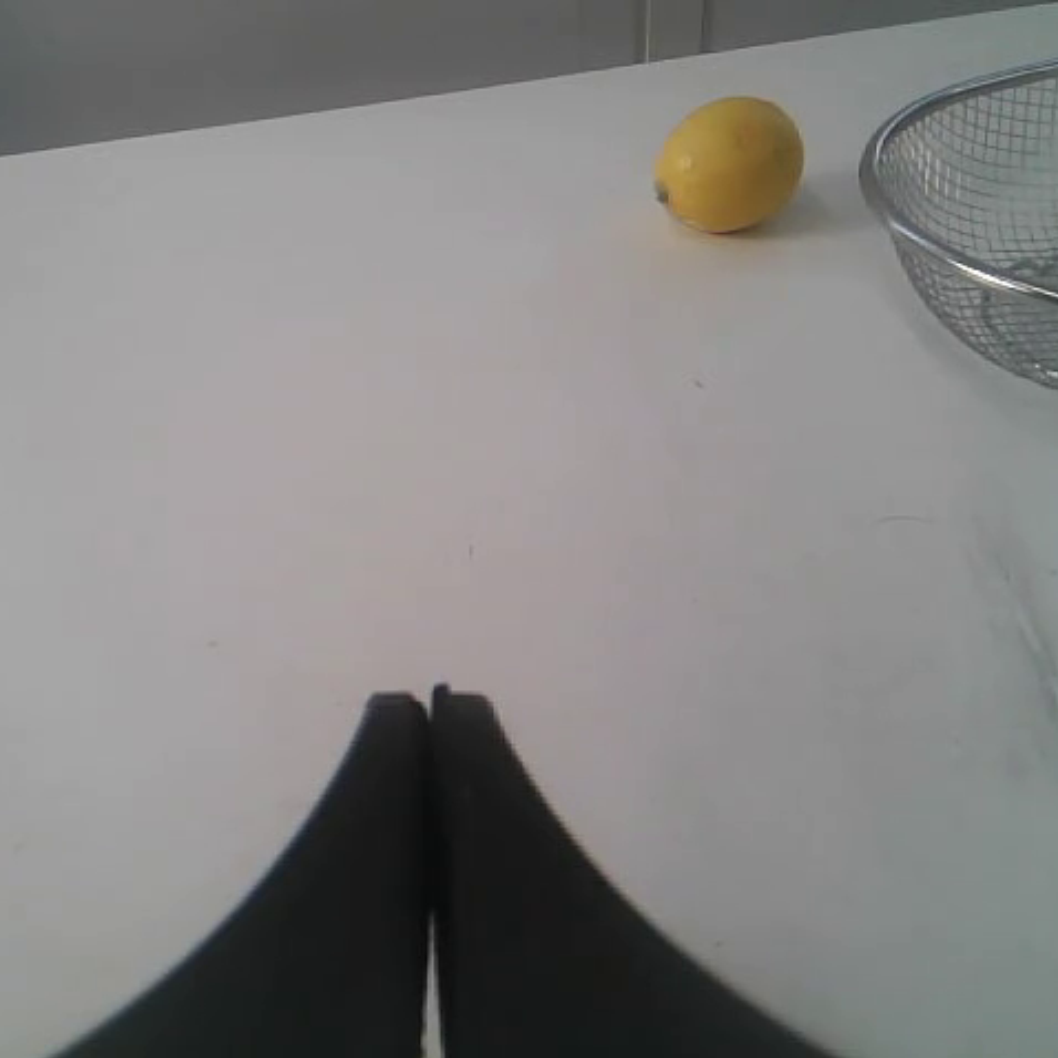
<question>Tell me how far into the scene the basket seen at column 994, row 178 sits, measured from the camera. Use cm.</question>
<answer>43.7</answer>
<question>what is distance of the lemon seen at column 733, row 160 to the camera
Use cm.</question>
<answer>46.2</answer>
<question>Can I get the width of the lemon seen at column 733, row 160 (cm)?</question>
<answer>6.1</answer>
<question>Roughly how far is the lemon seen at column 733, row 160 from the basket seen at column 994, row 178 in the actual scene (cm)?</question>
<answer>10.0</answer>
